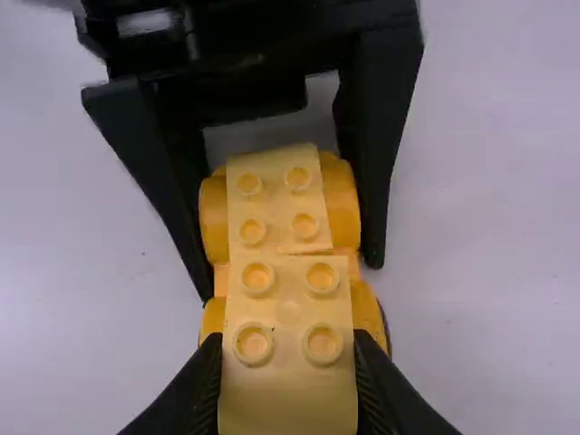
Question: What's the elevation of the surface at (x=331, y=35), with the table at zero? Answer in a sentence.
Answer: It's 67 millimeters up.

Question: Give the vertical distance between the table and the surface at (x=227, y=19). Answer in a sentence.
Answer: Its height is 72 millimeters.

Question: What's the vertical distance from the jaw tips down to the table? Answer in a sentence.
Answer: I'd estimate 40 millimeters.

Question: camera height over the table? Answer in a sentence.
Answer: It's 141 millimeters up.

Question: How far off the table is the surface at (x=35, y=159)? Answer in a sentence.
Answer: Its height is 0 millimeters.

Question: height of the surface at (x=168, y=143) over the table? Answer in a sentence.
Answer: It's 51 millimeters up.

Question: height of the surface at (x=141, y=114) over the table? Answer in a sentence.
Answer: Its height is 60 millimeters.

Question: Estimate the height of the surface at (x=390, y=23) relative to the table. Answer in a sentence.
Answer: It's 68 millimeters up.

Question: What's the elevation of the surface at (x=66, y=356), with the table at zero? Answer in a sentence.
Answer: It's 0 millimeters up.

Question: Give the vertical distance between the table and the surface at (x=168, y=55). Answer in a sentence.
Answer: It's 65 millimeters up.

